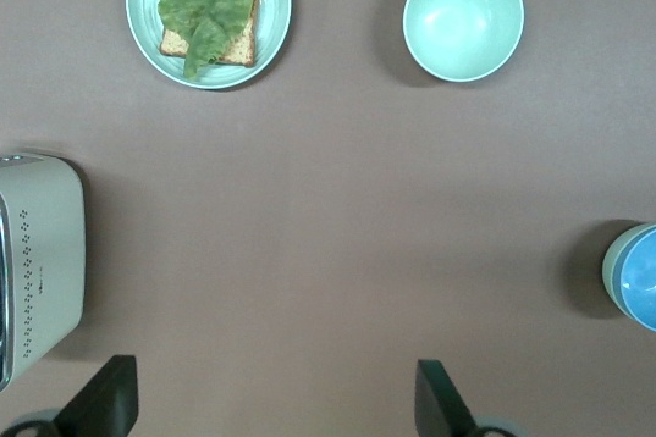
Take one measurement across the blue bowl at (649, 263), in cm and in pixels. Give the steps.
Real size ≈ 12.8 cm
Edge pixels: (648, 225), (648, 327)
Apparent size = 327 - 225 = 102 px
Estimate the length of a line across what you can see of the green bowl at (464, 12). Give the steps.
Real size ≈ 13.3 cm
Edge pixels: (403, 18), (523, 18)
Apparent size = 523 - 403 = 120 px
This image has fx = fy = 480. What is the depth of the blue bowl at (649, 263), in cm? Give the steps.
Distance = focal length × real size / apparent size = 480 × 12.8 / 102 = 60.2 cm
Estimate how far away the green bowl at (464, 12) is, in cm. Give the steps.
Distance = focal length × real size / apparent size = 480 × 13.3 / 120 = 53.2 cm
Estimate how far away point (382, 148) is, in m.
0.61
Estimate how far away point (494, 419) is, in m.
0.67
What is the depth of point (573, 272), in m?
0.63
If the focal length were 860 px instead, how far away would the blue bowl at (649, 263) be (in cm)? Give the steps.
Distance = focal length × real size / apparent size = 860 × 12.8 / 102 = 107.9 cm
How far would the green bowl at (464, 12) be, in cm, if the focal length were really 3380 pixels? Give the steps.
Distance = focal length × real size / apparent size = 3380 × 13.3 / 120 = 374.6 cm
